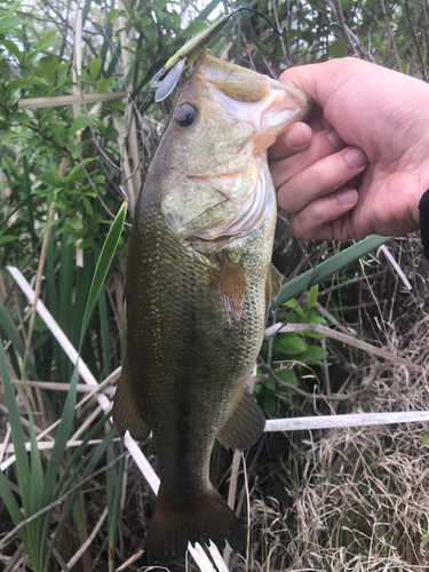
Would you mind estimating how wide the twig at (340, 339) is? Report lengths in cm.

0.8 centimeters

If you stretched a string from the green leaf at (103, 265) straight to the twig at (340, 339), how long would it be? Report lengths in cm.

24.9 centimeters

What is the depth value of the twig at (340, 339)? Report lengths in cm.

55.9 centimeters

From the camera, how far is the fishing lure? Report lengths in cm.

35.3 centimeters

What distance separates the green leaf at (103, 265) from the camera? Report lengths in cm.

41.7 centimeters

